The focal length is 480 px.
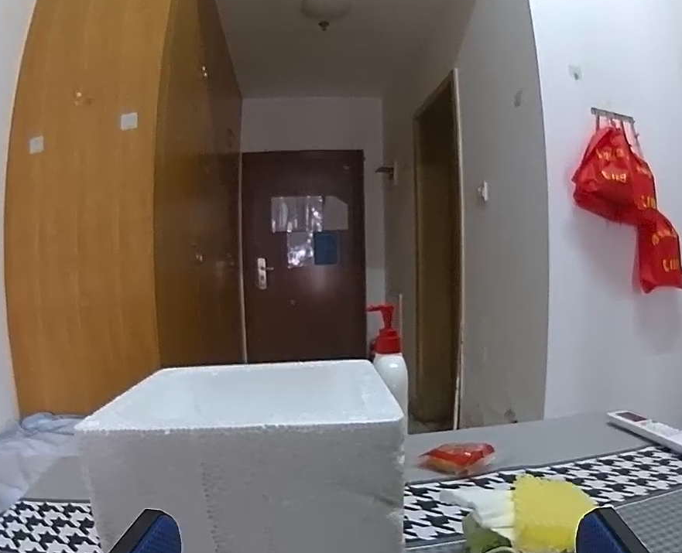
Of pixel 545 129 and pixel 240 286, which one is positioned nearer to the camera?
pixel 545 129

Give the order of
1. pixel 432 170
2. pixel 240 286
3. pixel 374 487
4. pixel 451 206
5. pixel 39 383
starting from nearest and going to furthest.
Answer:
1. pixel 374 487
2. pixel 39 383
3. pixel 451 206
4. pixel 432 170
5. pixel 240 286

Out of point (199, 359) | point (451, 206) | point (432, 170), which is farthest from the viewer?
point (432, 170)

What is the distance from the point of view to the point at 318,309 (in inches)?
160.25

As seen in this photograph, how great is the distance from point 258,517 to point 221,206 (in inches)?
115.23

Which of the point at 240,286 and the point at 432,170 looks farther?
the point at 240,286

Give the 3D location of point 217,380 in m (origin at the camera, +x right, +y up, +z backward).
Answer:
(-0.103, -0.082, -0.377)

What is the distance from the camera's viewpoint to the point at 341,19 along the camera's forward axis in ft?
8.786

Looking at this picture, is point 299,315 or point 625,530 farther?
point 299,315

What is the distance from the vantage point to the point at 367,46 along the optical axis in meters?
3.072

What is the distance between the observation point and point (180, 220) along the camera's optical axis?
183.8 cm

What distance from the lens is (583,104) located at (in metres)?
1.486

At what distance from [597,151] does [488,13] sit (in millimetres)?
891

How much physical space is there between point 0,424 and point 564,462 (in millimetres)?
1626

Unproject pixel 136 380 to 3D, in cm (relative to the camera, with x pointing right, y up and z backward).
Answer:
(-68.0, -31.5, -144.8)

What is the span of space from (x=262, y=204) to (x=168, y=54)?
251.9 cm

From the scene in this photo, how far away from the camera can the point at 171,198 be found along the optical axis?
1.691 m

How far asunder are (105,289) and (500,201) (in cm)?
150.5

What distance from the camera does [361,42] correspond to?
3.021m

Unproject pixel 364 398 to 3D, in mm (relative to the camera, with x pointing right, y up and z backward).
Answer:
(14, -70, -268)

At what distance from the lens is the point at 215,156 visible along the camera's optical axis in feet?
8.817

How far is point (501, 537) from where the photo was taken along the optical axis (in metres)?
0.288

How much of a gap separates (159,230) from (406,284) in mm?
2131
